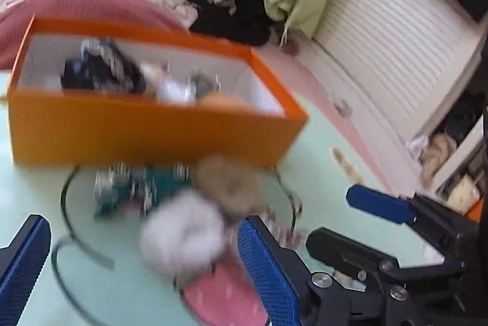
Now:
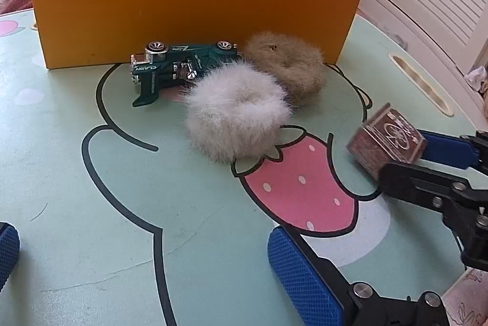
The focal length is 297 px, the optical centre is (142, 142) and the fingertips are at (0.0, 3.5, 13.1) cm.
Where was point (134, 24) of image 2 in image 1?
[101, 138]
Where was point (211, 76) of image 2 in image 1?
[165, 210]
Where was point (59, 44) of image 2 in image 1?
[30, 149]
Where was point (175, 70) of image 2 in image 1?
[133, 187]
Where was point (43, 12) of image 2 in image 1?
[17, 121]
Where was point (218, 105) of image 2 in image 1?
[169, 242]
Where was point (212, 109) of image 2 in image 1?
[164, 245]
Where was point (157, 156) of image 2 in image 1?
[114, 273]
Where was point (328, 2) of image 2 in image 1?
[278, 126]
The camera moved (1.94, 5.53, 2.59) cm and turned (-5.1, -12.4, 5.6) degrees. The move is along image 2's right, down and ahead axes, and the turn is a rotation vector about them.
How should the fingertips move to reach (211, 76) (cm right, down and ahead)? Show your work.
Same point in image 1: (165, 210)
Lens distortion: small
Without the rotation = (165, 210) rotated by (5.1, 12.4, -5.6) degrees = (236, 179)
Shift in y = 179 − 76 = 103 px
Pixels from centre = 179 − 142 = 37 px
Depth = (focal length × move down − pixels from centre × move ahead) / shift = (297 × 5.53 − 37 × 2.59) / 103 = (1642.41 − 95.83) / 103 = 1546.58 / 103 = 15.0 cm
Right of the camera ≈ 3.7 cm
Down from the camera ≈ -3.4 cm
Offset = (right, down, depth) − fingertips = (3.7, -3.4, 15.0) − (0.0, 3.5, 13.1) = (3.7, -6.9, 1.9) cm
Would closing now pinch that exact spot? no
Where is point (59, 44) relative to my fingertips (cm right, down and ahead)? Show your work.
Same point in image 1: (30, 149)
Lens distortion: too large to triangulate
Depth by eye ≈ 18.2 cm
Right of the camera ≈ -5.4 cm
Down from the camera ≈ -6.4 cm
Offset = (right, down, depth) − fingertips = (-5.4, -6.4, 18.2) − (0.0, 3.5, 13.1) = (-5.4, -9.9, 5.1) cm
Would closing now pinch that exact spot? no
